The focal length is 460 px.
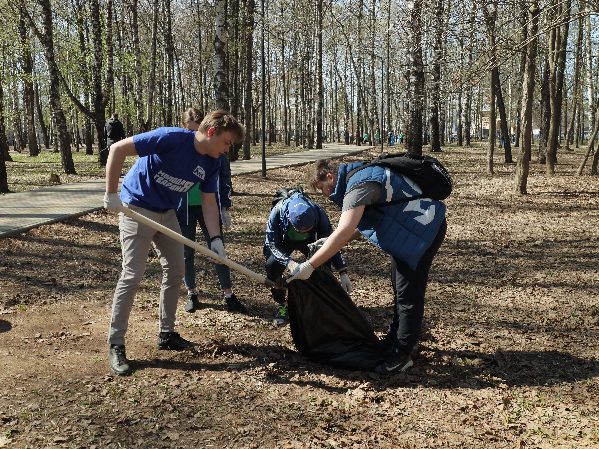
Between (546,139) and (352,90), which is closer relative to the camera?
(546,139)

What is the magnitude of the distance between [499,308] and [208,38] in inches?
1158

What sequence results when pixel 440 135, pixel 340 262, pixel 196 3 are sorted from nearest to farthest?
pixel 340 262
pixel 196 3
pixel 440 135

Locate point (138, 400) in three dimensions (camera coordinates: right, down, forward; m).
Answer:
(-0.96, 1.05, 2.76)

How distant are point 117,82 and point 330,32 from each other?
1635cm

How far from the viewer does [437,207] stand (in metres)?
2.95

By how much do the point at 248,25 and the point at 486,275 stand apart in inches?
692

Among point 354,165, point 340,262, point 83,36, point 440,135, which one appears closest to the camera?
point 354,165

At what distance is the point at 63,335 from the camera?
364 cm

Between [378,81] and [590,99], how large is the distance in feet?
107

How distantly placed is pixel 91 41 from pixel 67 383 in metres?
34.2

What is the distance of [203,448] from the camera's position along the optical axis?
2393mm

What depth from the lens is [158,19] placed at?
23.8 m

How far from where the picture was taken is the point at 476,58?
28.3ft

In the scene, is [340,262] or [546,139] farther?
[546,139]

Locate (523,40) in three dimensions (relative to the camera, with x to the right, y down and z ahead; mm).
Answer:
(3711, -3040, 7773)

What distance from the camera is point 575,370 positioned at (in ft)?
10.5

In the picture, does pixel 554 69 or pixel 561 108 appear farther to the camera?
pixel 561 108

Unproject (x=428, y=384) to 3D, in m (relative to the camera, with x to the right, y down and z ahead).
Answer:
(0.85, 1.06, 3.11)

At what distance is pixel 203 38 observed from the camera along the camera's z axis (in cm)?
3340

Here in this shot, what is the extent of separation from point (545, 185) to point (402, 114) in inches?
1505

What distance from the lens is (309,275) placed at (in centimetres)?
304

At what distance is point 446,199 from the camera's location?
34.5ft
